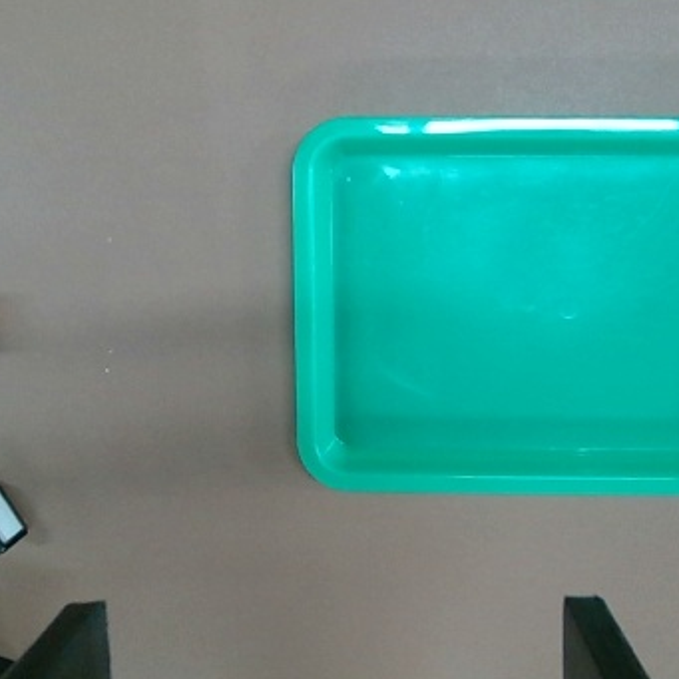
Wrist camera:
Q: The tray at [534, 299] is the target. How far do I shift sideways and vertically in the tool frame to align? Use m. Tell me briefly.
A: Shift 0.121 m right and 0.037 m up.
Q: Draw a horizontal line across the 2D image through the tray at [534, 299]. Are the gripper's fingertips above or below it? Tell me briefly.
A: In the 2D image, the gripper's fingertips are below the tray at [534, 299].
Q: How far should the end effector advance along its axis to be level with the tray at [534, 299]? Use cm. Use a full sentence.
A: In the pointing direction, the distance still to close between the jaws and the tray at [534, 299] is 39.9 cm.
